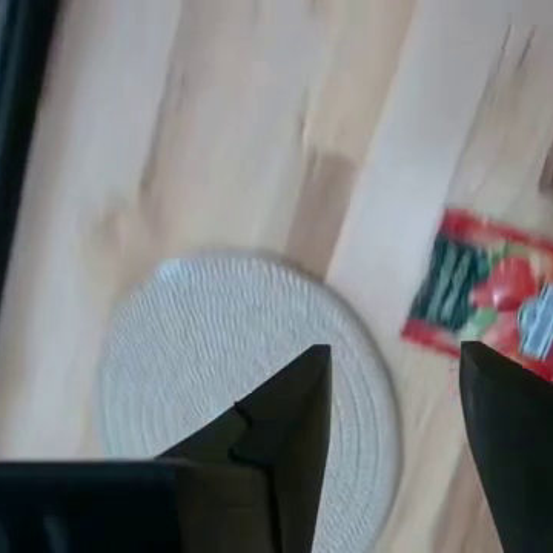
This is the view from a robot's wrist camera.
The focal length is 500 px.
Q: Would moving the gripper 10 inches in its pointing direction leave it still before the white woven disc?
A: No.
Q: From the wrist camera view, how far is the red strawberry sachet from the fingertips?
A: 5.1 inches.
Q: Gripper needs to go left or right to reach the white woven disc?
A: Left.
